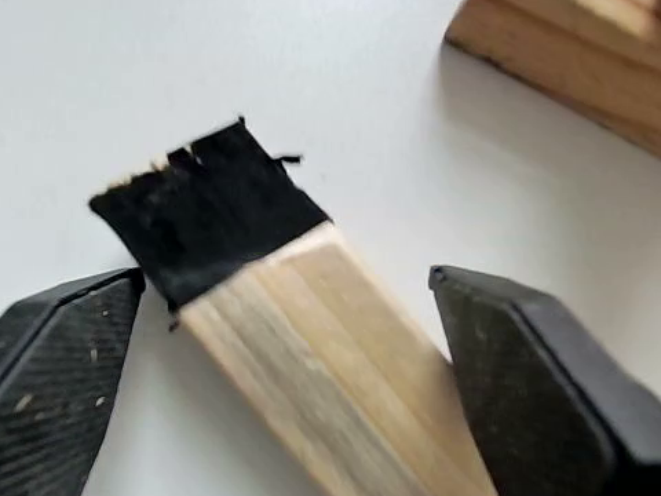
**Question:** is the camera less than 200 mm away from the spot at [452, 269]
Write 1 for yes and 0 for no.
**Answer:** 1

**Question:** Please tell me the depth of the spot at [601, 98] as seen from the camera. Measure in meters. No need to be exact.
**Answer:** 0.12 m.

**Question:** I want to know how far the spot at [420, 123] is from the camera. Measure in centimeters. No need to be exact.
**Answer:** 12 cm.

